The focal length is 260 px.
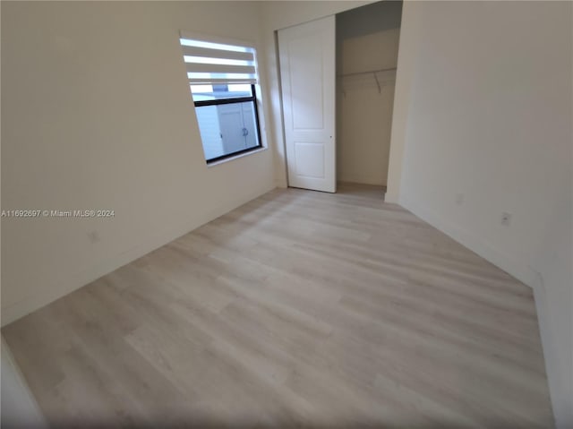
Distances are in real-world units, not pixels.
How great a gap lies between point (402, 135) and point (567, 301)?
7.39 feet

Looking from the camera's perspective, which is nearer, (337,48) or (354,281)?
(354,281)

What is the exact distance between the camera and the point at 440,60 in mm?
2436

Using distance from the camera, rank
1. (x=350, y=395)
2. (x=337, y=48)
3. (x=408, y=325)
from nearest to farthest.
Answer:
(x=350, y=395) < (x=408, y=325) < (x=337, y=48)

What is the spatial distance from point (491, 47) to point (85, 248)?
357 centimetres

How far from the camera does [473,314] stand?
1.69 metres

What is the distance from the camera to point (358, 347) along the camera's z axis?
1.52m

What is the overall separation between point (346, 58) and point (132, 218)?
11.6 feet

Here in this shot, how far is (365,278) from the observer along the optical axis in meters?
2.09

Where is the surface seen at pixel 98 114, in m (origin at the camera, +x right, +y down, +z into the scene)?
(-1.52, -0.81, 2.13)

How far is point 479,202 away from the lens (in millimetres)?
2232

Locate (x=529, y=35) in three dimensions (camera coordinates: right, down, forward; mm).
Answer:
(1559, -1149, 1693)

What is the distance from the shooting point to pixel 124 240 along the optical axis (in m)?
2.49

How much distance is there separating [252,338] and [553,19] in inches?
103

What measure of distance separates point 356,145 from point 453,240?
223cm

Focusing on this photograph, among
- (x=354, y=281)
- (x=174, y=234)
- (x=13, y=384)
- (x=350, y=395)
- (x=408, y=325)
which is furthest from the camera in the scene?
(x=174, y=234)

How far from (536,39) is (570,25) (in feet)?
0.57

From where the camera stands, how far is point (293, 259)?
2410 millimetres

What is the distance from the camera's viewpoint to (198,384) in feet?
4.54

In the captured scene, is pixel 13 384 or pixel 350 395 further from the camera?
pixel 350 395

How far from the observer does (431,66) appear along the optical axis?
257 centimetres

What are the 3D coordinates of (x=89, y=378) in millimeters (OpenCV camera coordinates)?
(-1092, 910, 1467)

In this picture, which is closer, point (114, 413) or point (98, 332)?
point (114, 413)
